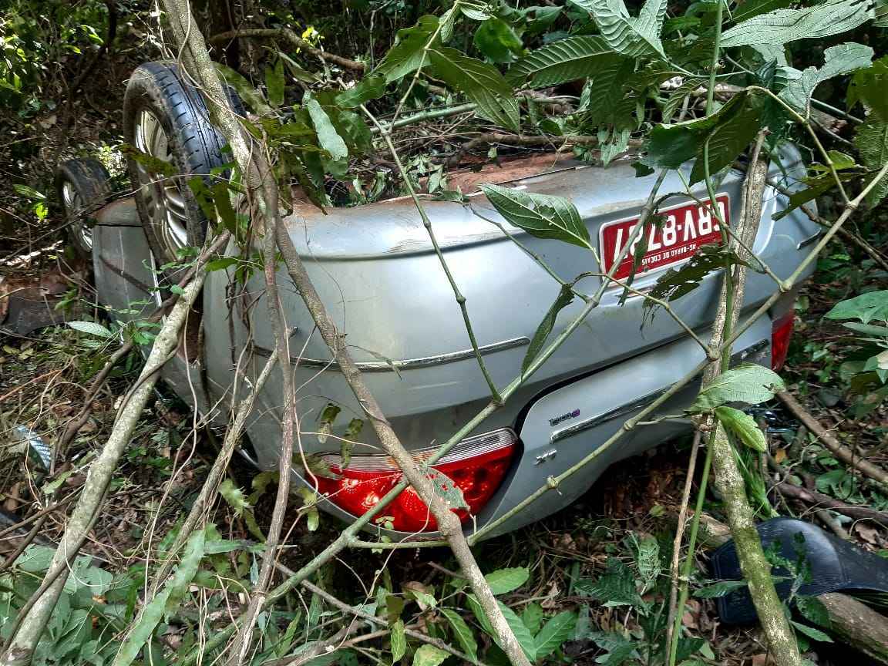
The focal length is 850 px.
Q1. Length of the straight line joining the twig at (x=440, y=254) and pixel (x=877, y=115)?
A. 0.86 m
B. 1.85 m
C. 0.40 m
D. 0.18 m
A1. A

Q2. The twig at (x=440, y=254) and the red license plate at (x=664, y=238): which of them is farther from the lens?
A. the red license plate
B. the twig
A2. A

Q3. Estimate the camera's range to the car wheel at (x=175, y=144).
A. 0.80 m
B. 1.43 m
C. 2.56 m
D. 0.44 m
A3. C

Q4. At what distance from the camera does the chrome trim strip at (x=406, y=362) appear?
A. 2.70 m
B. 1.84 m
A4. B

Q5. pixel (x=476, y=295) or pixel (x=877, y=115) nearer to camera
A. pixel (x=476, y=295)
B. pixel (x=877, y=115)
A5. B

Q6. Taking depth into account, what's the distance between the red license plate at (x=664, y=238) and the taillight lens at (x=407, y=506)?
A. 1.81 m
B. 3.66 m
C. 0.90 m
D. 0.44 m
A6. C

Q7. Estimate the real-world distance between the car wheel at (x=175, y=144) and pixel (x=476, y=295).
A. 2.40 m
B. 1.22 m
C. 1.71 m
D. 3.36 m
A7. B

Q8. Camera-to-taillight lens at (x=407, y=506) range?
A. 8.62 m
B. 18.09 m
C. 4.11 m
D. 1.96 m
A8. D

